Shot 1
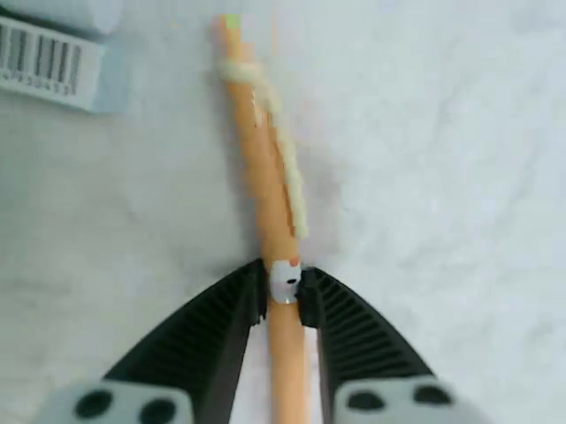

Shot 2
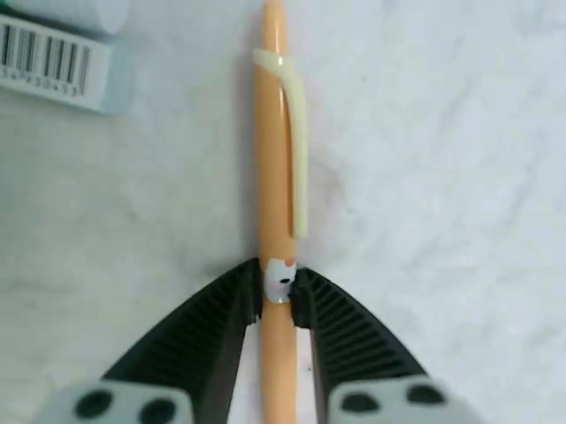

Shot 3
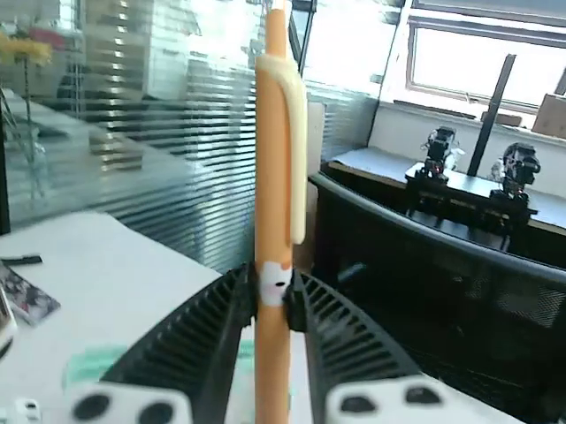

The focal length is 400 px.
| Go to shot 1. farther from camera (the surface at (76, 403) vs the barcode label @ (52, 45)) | barcode label @ (52, 45) |
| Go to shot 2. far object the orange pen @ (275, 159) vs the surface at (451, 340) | surface at (451, 340) |
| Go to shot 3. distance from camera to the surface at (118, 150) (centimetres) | 85 |
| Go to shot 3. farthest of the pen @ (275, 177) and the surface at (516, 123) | surface at (516, 123) |
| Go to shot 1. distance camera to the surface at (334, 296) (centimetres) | 11 |
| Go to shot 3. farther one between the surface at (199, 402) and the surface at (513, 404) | surface at (513, 404) |
